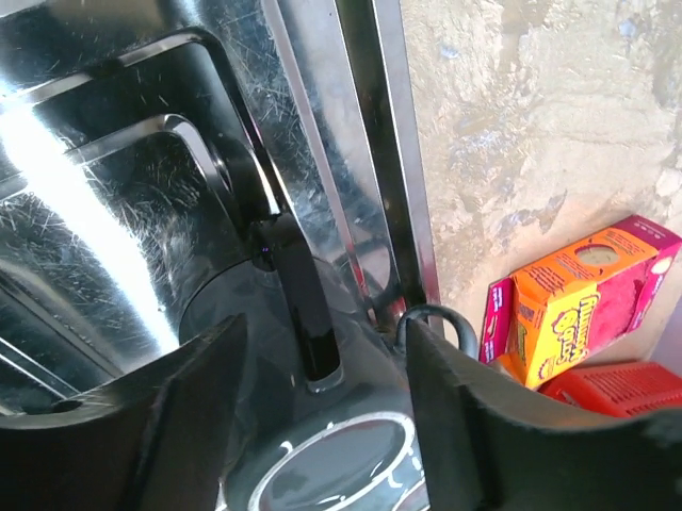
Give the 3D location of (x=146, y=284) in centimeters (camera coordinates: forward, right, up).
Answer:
(17.8, -8.7, -1.1)

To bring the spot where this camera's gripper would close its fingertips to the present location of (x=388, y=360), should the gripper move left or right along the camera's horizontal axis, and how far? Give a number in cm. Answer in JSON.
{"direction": "right", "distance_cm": 2.4}

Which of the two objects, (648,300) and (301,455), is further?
(648,300)

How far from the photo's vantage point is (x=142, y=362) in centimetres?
20.1

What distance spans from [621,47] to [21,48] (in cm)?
27.2

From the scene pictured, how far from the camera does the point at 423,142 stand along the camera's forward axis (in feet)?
0.663

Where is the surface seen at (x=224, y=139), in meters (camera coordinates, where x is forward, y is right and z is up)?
(0.158, -0.047, 0.045)

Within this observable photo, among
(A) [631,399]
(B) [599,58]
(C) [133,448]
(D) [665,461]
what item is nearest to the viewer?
(D) [665,461]

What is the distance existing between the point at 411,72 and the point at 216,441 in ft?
0.522

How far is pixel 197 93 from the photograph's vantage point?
14.5 centimetres

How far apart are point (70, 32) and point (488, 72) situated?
0.167 m

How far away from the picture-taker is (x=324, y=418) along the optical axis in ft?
0.445

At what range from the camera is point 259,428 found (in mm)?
137

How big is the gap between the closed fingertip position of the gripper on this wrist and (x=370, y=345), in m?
0.023

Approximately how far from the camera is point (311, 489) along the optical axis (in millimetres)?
159

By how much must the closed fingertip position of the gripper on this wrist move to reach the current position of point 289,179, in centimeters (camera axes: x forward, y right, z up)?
(3.2, -1.7, 5.9)

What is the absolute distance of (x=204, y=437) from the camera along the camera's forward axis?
8.9cm

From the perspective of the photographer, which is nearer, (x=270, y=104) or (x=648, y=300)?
(x=270, y=104)

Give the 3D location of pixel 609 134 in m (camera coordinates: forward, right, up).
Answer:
(0.264, 0.168, 0.080)

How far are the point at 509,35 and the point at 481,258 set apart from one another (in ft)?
0.447

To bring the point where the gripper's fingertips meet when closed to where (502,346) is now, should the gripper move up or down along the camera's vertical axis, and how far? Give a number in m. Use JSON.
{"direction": "down", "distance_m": 0.052}

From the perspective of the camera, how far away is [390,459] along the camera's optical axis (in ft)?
0.594

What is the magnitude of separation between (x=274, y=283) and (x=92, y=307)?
7.7cm

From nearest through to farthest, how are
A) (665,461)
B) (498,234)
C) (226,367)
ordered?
(665,461) → (226,367) → (498,234)

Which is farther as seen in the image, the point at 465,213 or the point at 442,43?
the point at 465,213

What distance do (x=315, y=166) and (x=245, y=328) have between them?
83mm

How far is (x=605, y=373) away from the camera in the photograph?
19.00 inches
